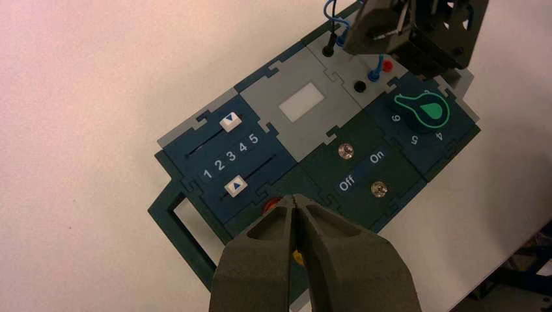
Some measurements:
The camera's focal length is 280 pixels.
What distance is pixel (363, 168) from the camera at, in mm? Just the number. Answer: 305
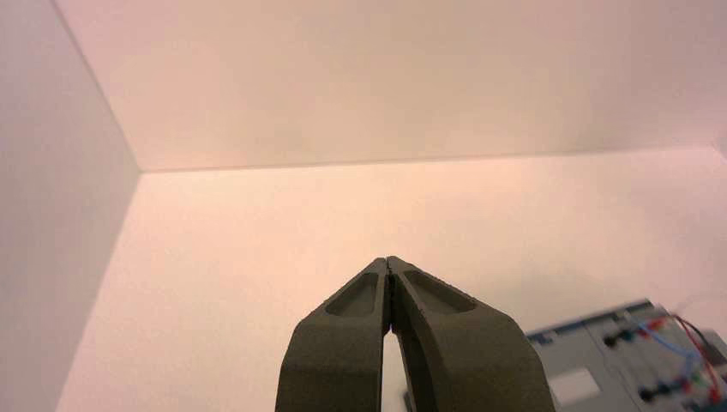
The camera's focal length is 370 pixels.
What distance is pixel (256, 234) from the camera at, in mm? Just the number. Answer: 568
